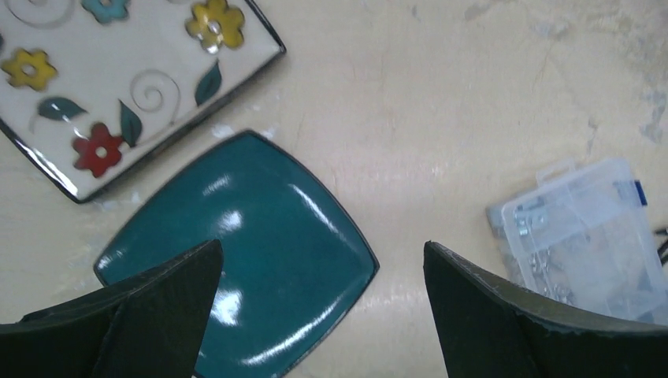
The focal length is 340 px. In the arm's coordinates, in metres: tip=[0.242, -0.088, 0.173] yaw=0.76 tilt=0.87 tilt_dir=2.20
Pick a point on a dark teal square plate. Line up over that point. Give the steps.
Dark teal square plate: at (244, 198)
Spot straight below the gripper: (301, 222)
Offset right in the picture ~ -0.049 m
Offset up in the picture ~ 0.020 m
Picture right, in the arm's axes = (cos(yaw), sin(yaw)) = (cos(0.76), sin(0.76)) = (0.725, 0.689)
Picture up, in the arm's axes = (-sin(yaw), cos(yaw)) = (-0.689, 0.725)
Move = offset right * picture right + offset up * picture up = -0.049 * (0.725, 0.689) + 0.020 * (-0.689, 0.725) = (-0.049, -0.019) m
Target = tip + move = (0.242, -0.088) + (-0.049, -0.019) = (0.193, -0.107) m
Length of the move = sqrt((-0.049)**2 + (-0.019)**2) = 0.053 m
Already lined up (within 0.02 m)? 0.053 >= 0.02, so no
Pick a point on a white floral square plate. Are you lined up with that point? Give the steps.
White floral square plate: at (121, 68)
Spot straight below the gripper: (301, 222)
Offset right in the picture ~ -0.149 m
Offset up in the picture ~ 0.125 m
Picture right, in the arm's axes = (cos(yaw), sin(yaw)) = (cos(0.76), sin(0.76)) = (0.725, 0.689)
Picture up, in the arm's axes = (-sin(yaw), cos(yaw)) = (-0.689, 0.725)
Move = offset right * picture right + offset up * picture up = -0.149 * (0.725, 0.689) + 0.125 * (-0.689, 0.725) = (-0.194, -0.012) m
Target = tip + move = (0.242, -0.088) + (-0.194, -0.012) = (0.048, -0.100) m
Length of the move = sqrt((-0.194)**2 + (-0.012)**2) = 0.194 m
Lined up (within 0.02 m)? 0.194 >= 0.02, so no
